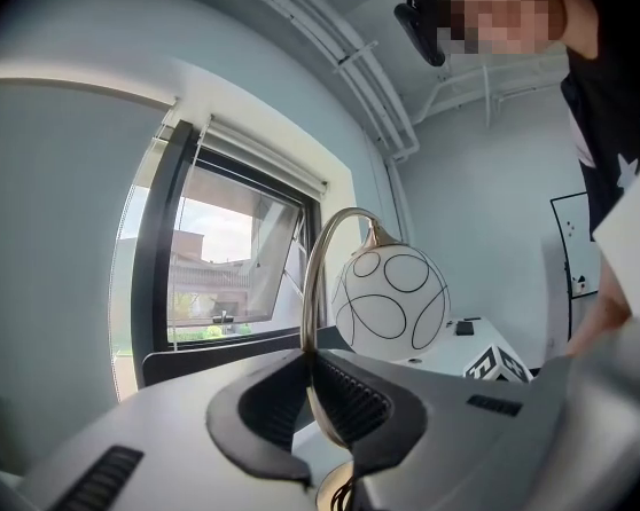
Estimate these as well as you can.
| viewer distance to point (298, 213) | 103.2 cm |
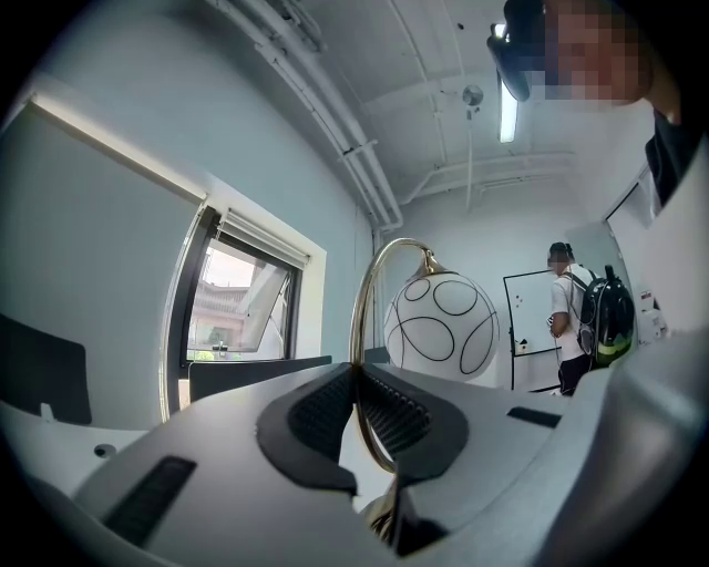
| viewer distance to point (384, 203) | 215.3 cm |
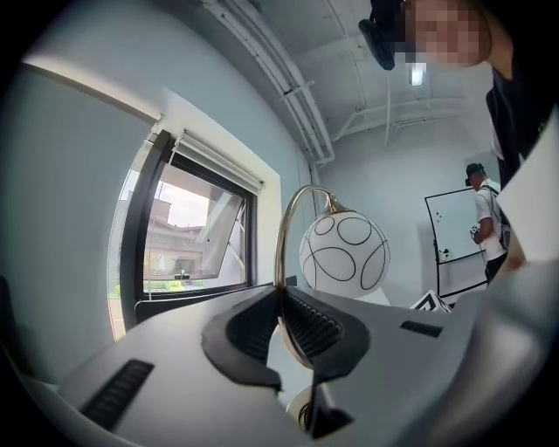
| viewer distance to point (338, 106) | 178.2 cm |
